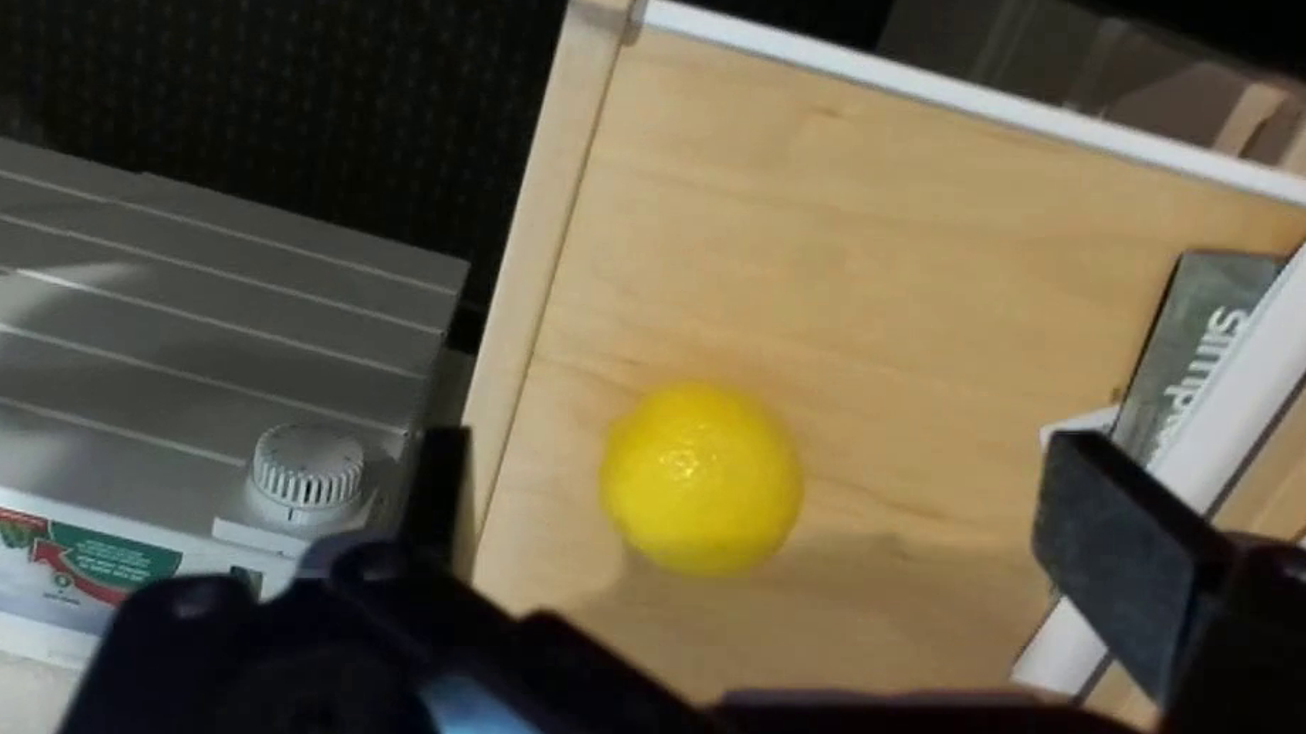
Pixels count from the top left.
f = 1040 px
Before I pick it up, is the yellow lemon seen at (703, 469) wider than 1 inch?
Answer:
Yep.
